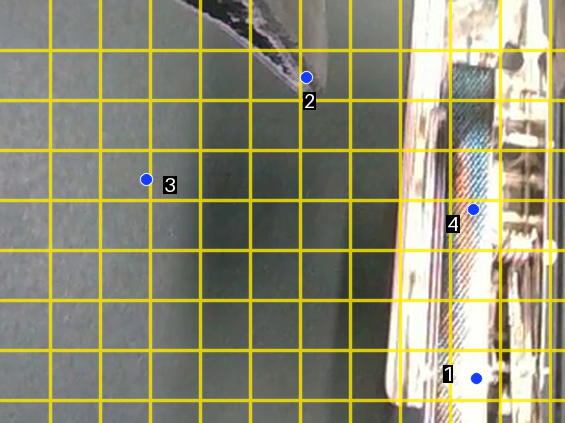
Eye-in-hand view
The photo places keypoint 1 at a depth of 14.5 cm.
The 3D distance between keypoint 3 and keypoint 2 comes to 4.3 cm.
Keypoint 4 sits 15.1 cm from the camera.
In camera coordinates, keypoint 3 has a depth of 16.0 cm.
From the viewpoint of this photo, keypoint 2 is 13.4 cm away.
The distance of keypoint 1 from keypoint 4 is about 3.2 cm.
